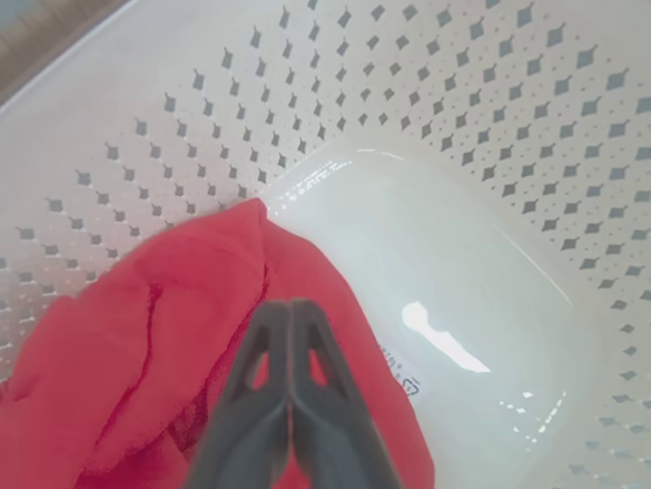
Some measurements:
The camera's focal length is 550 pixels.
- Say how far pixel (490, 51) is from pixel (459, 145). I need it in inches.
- approx. 1.9in
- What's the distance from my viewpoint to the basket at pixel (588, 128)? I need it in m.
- approx. 0.191m
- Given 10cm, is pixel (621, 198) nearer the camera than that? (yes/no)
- no
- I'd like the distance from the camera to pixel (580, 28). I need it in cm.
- approx. 17.1cm
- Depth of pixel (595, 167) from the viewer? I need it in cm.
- approx. 19.8cm
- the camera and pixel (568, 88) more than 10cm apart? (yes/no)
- yes
